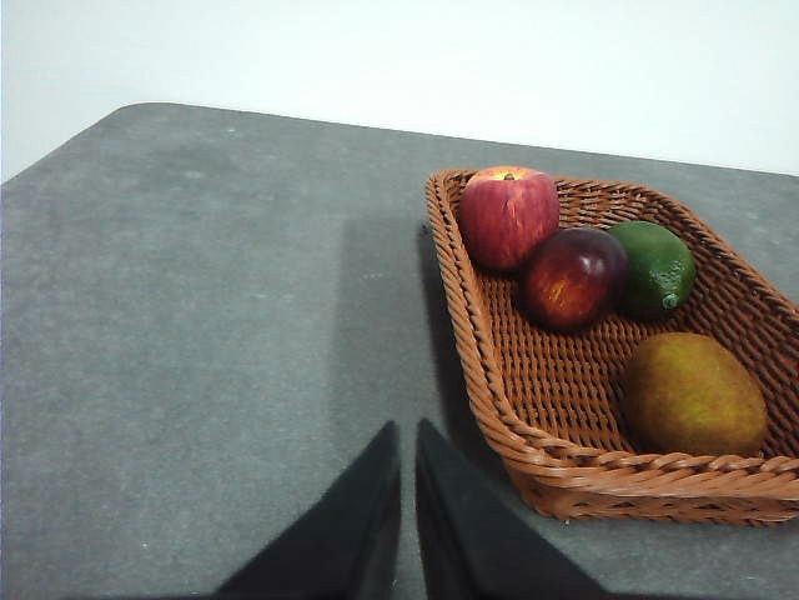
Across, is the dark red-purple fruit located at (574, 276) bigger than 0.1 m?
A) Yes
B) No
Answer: B
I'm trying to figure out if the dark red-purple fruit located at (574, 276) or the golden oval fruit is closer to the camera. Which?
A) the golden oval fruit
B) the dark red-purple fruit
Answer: A
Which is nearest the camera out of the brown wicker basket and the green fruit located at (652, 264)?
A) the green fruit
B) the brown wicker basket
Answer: B
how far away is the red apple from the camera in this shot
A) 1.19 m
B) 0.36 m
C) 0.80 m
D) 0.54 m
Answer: B
